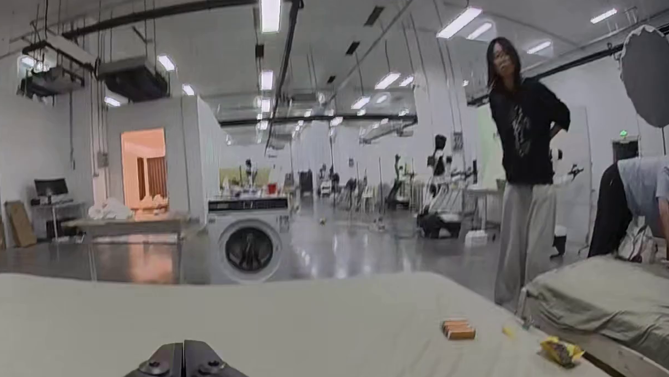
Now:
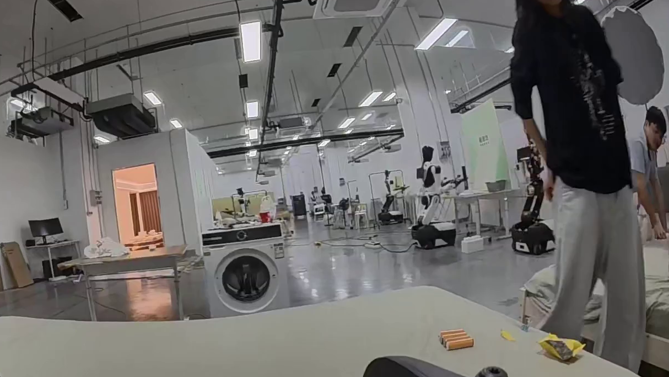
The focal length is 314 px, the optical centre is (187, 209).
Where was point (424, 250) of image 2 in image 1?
[427, 239]
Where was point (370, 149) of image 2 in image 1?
[382, 132]
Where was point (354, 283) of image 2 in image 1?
[354, 265]
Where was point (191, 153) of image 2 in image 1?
[202, 120]
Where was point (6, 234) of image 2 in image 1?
[11, 193]
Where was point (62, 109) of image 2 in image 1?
[74, 68]
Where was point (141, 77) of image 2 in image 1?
[156, 40]
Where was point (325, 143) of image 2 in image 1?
[337, 121]
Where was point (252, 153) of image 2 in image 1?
[263, 125]
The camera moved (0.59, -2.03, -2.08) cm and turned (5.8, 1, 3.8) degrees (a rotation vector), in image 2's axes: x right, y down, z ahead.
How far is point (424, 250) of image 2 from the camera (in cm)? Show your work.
Match in image 1: (427, 239)
Lens distortion: too large to triangulate
Estimated depth ≈ 384.0 cm
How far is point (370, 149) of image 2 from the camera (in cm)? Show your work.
Match in image 1: (382, 132)
Lens distortion: too large to triangulate
Estimated depth ≈ 789.8 cm
